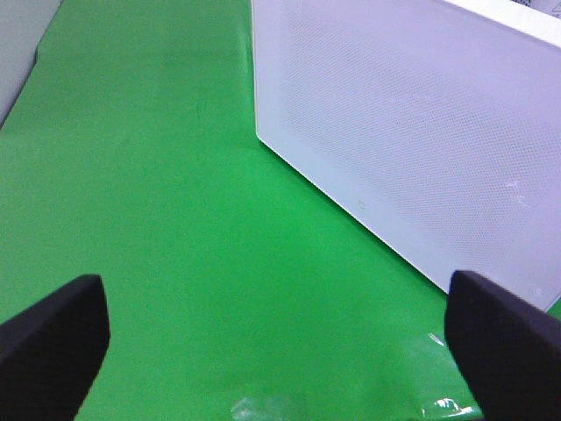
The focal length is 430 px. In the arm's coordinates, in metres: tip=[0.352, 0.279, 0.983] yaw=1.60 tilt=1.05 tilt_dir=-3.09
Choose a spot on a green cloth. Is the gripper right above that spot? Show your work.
Green cloth: pixel (159, 219)
Where the gripper would land: below the picture
Gap right in the picture ≈ -0.132 m
Gap up in the picture ≈ 0.223 m
Picture right, in the arm's axes = (cos(yaw), sin(yaw)) = (cos(1.60), sin(1.60)) = (-0.029, 1.000)
Picture up, in the arm's axes = (-sin(yaw), cos(yaw)) = (-1.000, -0.029)
Move = gap right × picture right + gap up × picture up = -0.132 × (-0.029, 1.000) + 0.223 × (-1.000, -0.029) = (-0.219, -0.138) m
New position = tip + move = (0.352, 0.279) + (-0.219, -0.138) = (0.133, 0.141) m
Distance to move = √((-0.219)² + (-0.138)²) = 0.259 m
Lined up (within 0.02 m)? 0.259 ≥ 0.02, so no
